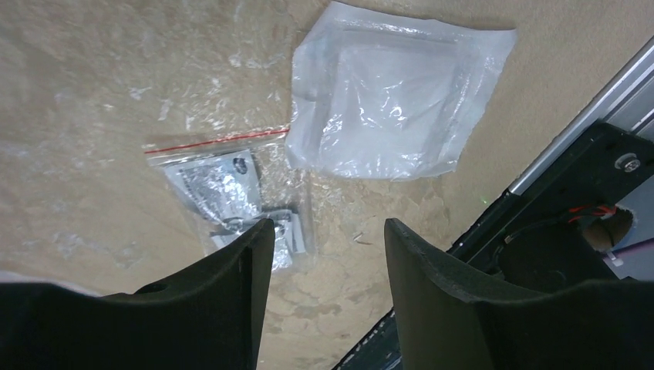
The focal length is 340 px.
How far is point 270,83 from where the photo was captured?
173 millimetres

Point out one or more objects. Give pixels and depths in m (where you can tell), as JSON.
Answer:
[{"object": "sachet bag", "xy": [230, 192], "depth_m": 0.208}, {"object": "clear pad bag", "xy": [393, 101]}]

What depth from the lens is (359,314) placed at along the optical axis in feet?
1.137

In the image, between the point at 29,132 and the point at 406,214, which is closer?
the point at 29,132

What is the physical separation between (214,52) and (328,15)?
0.188 ft

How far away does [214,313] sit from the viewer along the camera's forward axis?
0.243ft

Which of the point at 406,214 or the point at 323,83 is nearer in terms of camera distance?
the point at 323,83

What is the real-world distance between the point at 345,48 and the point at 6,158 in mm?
195

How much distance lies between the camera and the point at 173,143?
0.621 feet

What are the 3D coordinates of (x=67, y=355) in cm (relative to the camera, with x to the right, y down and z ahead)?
(-3.1, 1.9, 3.8)

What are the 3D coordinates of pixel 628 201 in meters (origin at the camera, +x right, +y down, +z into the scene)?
(0.231, 0.008, 0.258)

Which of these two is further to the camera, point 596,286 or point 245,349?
point 245,349

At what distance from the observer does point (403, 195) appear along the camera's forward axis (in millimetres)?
238

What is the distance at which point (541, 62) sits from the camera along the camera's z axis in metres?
0.182

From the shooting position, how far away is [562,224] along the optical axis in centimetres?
24.7

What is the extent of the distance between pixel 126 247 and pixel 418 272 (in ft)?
0.751

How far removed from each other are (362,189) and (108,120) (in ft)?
0.503

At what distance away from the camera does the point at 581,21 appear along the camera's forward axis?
17.0 cm
